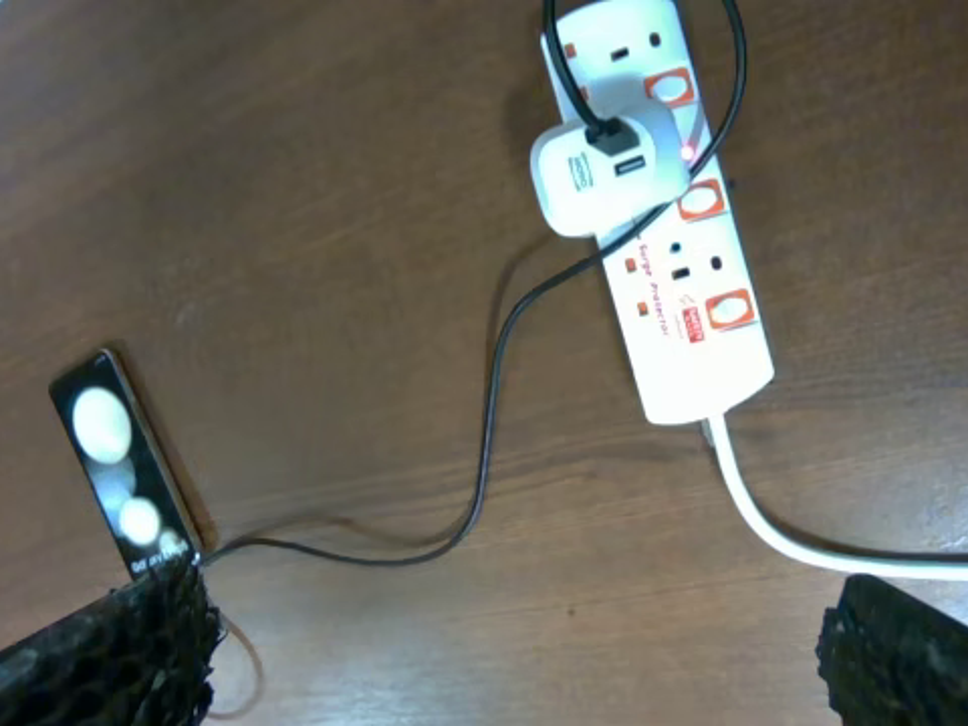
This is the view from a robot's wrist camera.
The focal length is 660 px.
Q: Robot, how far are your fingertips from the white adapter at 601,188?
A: ~22.7 centimeters
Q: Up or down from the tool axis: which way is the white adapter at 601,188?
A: up
